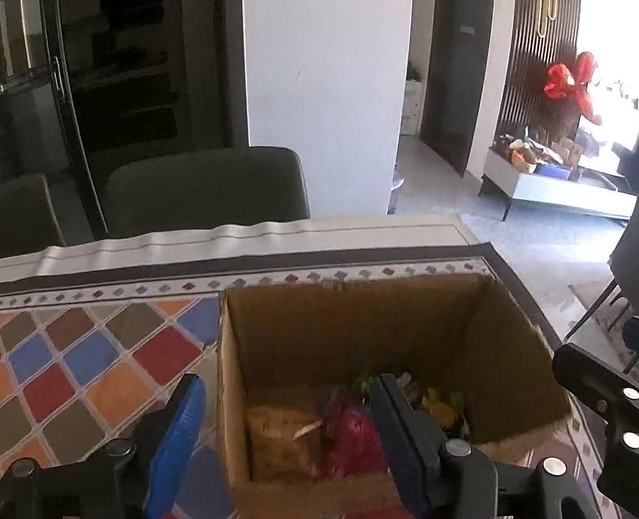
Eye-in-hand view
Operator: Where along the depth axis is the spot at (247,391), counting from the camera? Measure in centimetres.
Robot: 32.5
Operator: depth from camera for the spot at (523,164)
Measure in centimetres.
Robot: 190.0
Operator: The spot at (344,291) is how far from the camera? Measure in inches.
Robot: 10.4
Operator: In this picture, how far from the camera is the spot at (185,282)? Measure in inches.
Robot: 18.7
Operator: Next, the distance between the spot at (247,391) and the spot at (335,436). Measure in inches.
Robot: 3.9
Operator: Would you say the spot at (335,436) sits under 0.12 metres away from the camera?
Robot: no
